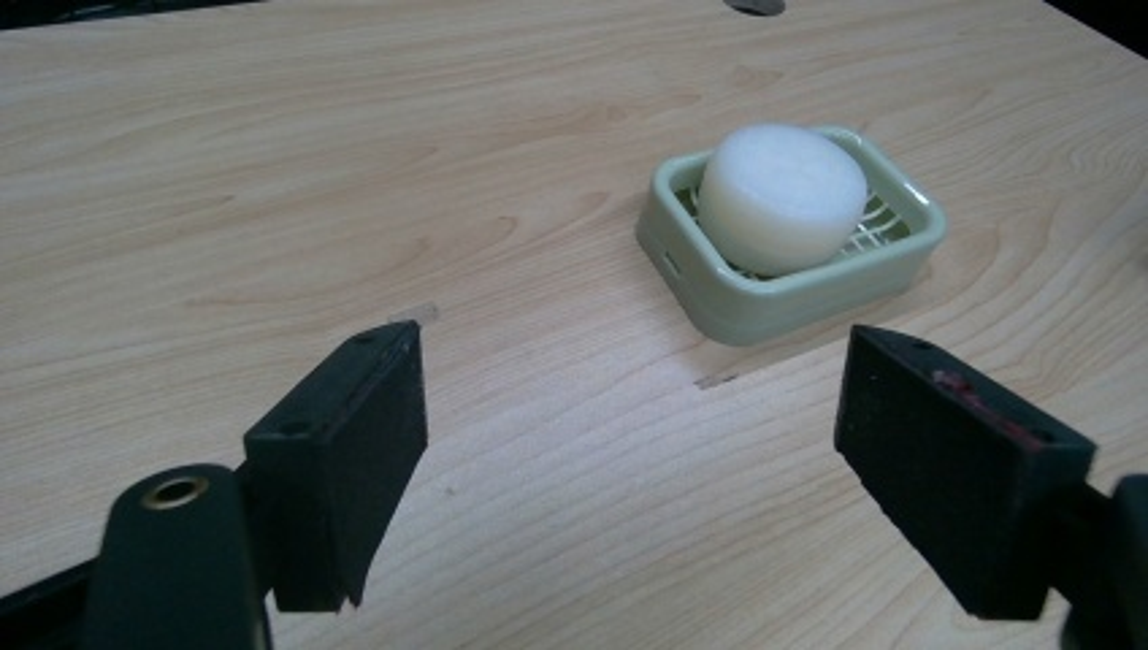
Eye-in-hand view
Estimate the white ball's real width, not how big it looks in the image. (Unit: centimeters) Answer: 6.5
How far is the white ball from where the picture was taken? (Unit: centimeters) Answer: 23.0
